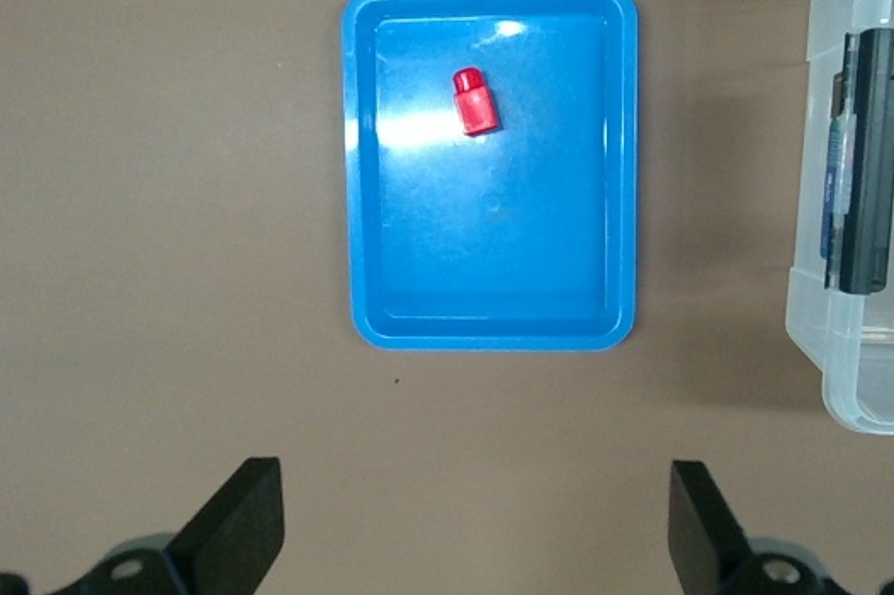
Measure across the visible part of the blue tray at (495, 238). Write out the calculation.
True span ≈ 26.4 cm
Edge pixels: (347, 164), (634, 164)
Span in pixels = 634 - 347 = 287 px
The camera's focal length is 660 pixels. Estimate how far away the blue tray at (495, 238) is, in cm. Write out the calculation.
Distance from the camera = focal length × true span / span in pixels = 660 × 26.4 / 287 = 60.7 cm
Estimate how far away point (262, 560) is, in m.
0.142
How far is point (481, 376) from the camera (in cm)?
65.1
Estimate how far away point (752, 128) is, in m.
0.612
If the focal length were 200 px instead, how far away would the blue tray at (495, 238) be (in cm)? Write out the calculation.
Distance from the camera = focal length × true span / span in pixels = 200 × 26.4 / 287 = 18.4 cm
